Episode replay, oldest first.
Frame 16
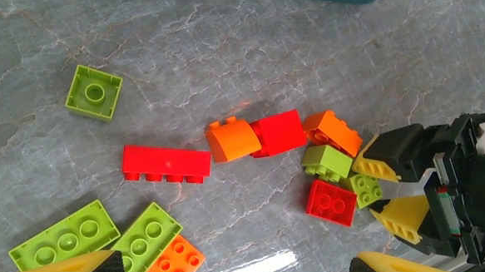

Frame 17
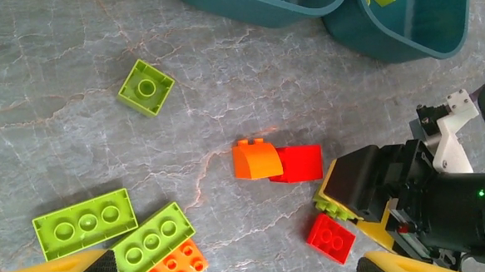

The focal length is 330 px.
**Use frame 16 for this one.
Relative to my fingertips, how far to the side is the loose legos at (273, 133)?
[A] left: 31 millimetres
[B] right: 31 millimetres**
B

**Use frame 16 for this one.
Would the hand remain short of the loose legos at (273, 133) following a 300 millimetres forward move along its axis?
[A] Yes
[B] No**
B

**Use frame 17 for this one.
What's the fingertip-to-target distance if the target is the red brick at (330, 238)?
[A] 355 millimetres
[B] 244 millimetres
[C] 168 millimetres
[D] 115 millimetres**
B

